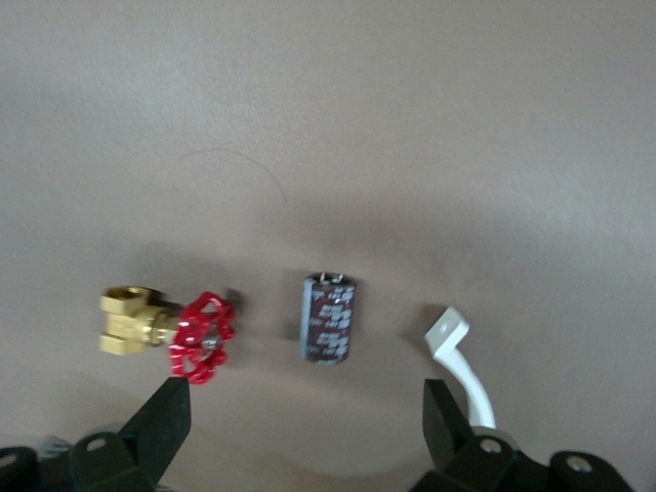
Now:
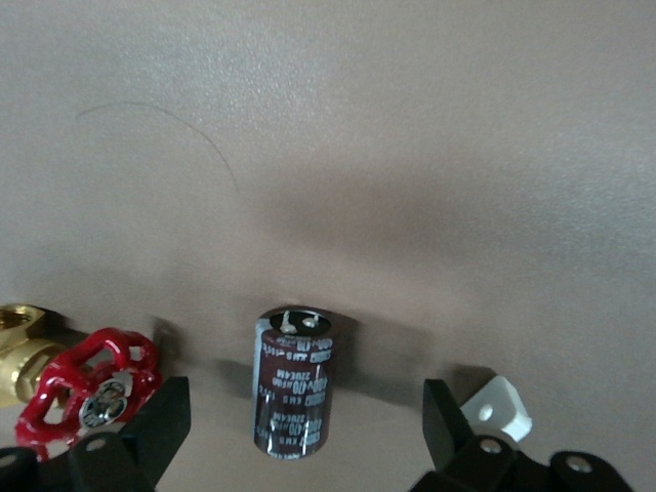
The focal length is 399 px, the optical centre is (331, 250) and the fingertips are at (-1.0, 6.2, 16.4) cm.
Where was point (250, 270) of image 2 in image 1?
[295, 252]
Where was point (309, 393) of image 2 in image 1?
[341, 319]
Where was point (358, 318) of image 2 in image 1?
[364, 278]
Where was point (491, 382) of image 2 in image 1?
[446, 312]
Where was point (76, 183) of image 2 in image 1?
[177, 201]
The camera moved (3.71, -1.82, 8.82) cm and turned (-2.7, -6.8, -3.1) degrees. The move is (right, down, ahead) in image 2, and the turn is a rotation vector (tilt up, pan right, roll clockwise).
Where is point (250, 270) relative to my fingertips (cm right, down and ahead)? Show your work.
In image 1: (295, 252)
Lens distortion: small
Without the rotation = (295, 252) rotated by (2.7, 6.8, 3.1) degrees = (343, 233)
Disparity in x = 343 − 250 = 93 px
Pixels from centre = 343 − 331 = 12 px
Depth = (focal length × move right − pixels from centre × move ahead) / disparity = (399 × 3.71 − 12 × 8.82) / 93 = (1480.29 − 105.84) / 93 = 1374.45 / 93 = 14.8 cm
Right of the camera = (x − centre x) × depth / focal length = (250 − 331) × 14.8 / 399 = -3.0 cm
Down from the camera = (y − centre y) × depth / focal length = (270 − 250) × 14.8 / 399 = 0.7 cm
From the fingertips = (right, down, depth) − fingertips = (-3.0, 0.7, 14.8) − (-1.0, 6.2, 16.4) = (-2.0, -5.5, -1.6) cm
Between the fingers? no
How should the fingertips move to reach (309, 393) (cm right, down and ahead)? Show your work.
In image 1: (341, 319)
Lens distortion: small
Without the rotation = (341, 319) rotated by (2.7, 6.8, 3.1) degrees = (385, 302)
Disparity in y = 302 − 393 = -91 px
Pixels from centre = 302 − 250 = 52 px
Depth = (focal length × move down − pixels from centre × move ahead) / disparity = (399 × (-1.82) − 52 × 8.82) / (-91) = (-726.18 − 458.64) / (-91) = -1184.82 / (-91) = 13.0 cm
Right of the camera = (x − centre x) × depth / focal length = (309 − 331) × 13.0 / 399 = -0.7 cm
Down from the camera = (y − centre y) × depth / focal length = (393 − 250) × 13.0 / 399 = 4.7 cm
From the fingertips = (right, down, depth) − fingertips = (-0.7, 4.7, 13.0) − (-1.0, 6.2, 16.4) = (0.3, -1.5, -3.4) cm
Between the fingers? no
